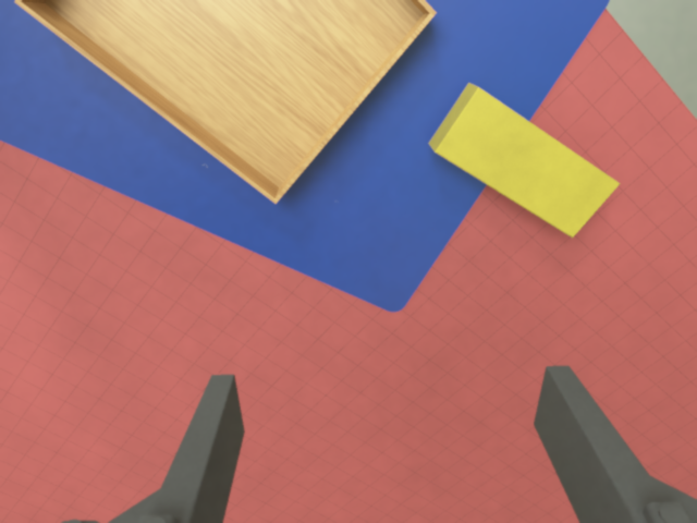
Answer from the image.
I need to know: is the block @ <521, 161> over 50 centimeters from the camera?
No.
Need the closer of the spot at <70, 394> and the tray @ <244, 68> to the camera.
tray @ <244, 68>
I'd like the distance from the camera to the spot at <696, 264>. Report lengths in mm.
485
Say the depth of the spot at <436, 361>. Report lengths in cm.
53.7
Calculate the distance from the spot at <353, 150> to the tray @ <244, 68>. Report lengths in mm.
115
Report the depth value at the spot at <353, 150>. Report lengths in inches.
16.7
